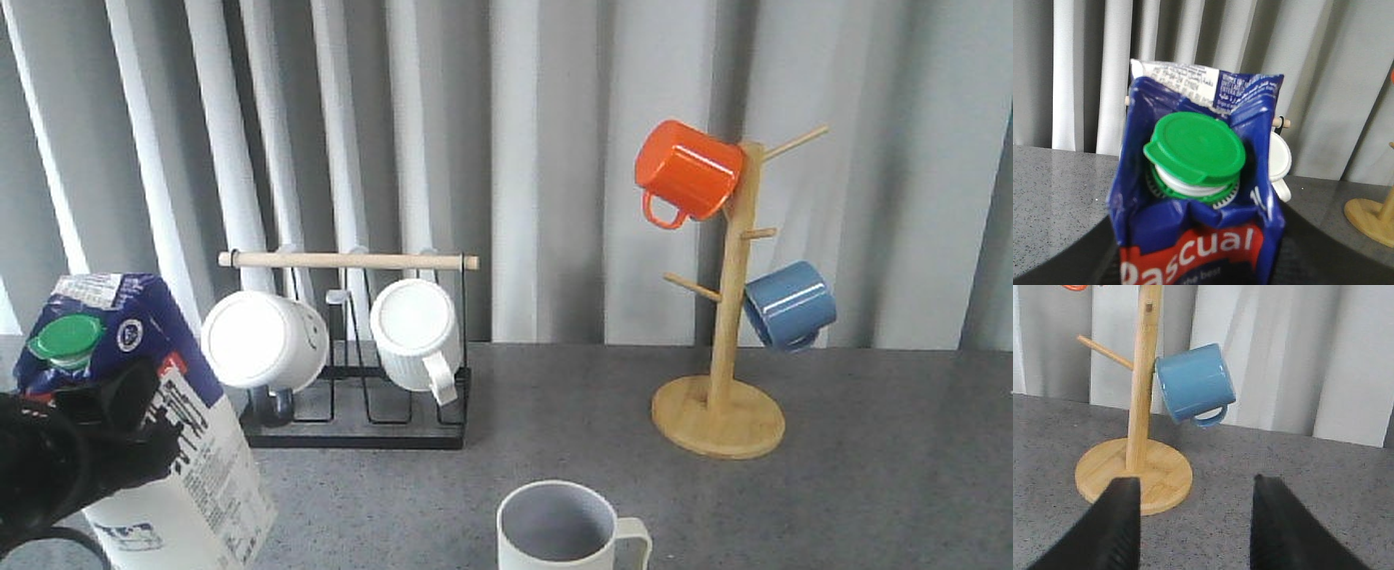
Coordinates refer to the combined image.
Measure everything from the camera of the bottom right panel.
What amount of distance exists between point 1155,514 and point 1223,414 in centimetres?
12.9

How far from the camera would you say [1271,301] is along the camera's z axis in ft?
2.106

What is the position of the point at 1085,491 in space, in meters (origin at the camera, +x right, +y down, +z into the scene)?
(-0.126, 0.067, 0.567)

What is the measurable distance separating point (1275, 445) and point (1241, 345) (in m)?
0.143

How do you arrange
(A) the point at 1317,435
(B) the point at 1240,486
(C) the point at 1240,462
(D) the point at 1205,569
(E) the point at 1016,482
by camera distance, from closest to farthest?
(D) the point at 1205,569 → (E) the point at 1016,482 → (B) the point at 1240,486 → (C) the point at 1240,462 → (A) the point at 1317,435

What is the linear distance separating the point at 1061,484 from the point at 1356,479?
35.5cm

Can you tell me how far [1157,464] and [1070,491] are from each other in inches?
4.07

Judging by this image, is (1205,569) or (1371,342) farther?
(1371,342)

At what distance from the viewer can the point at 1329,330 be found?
0.671 meters

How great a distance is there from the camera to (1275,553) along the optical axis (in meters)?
0.093

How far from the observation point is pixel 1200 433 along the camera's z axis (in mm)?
710

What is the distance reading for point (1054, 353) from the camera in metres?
0.738

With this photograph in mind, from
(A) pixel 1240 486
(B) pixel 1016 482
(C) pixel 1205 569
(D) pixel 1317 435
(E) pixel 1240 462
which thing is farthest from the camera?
(D) pixel 1317 435

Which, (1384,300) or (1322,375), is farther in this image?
(1322,375)

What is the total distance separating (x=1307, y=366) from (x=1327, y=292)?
10.5 cm

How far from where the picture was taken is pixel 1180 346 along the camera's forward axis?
0.707 metres

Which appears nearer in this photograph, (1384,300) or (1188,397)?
(1188,397)

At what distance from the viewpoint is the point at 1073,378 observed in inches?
29.68

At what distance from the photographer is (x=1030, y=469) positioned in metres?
0.599

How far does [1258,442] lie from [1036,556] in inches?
13.01

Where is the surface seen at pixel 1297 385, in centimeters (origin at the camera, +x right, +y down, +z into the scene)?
(12.8, -5.8, 71.8)

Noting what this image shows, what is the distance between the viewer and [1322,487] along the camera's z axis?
638 millimetres

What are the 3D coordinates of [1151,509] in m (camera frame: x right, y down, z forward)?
(-0.055, 0.085, 0.556)
